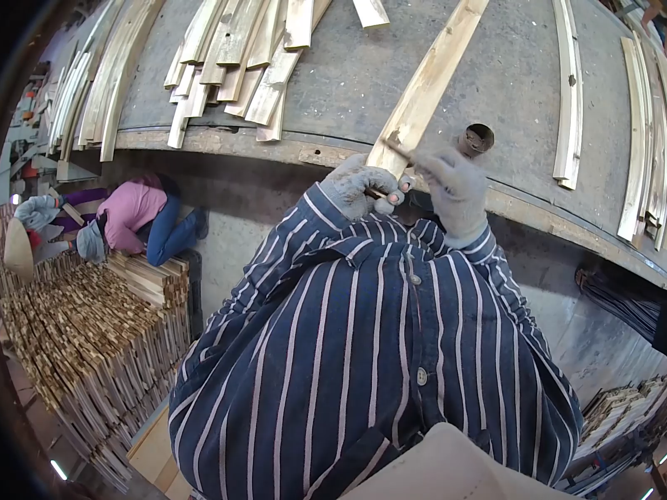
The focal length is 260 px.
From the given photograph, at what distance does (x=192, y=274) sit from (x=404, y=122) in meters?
1.563

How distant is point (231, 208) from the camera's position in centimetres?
140.5

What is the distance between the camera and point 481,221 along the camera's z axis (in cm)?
28.2

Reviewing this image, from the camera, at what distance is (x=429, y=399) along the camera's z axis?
0.134 meters

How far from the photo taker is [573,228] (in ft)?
1.276

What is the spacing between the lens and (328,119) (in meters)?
0.439

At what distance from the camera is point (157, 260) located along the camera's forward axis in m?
1.143

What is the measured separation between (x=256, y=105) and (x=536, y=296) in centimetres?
167.8

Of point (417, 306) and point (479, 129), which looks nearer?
point (417, 306)

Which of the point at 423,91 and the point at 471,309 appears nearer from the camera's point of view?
the point at 471,309

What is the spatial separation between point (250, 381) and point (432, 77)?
0.409m

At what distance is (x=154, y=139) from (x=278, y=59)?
1.303 feet

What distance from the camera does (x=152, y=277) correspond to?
1177mm

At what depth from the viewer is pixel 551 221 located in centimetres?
39.8

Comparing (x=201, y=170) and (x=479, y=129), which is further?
(x=201, y=170)

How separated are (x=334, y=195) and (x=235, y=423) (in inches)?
9.58

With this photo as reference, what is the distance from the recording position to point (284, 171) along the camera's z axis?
1318 millimetres

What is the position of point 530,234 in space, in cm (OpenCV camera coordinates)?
(108.7, -8.7, 111.1)

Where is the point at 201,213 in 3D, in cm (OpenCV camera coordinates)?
(-79.1, -21.5, 137.8)

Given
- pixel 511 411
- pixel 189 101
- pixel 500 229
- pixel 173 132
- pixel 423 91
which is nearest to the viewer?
pixel 511 411

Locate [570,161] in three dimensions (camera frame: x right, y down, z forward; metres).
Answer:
(0.467, -0.182, 0.322)

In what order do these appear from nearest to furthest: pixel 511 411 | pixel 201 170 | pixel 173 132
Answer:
pixel 511 411
pixel 173 132
pixel 201 170

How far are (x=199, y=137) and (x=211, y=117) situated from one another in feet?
0.180
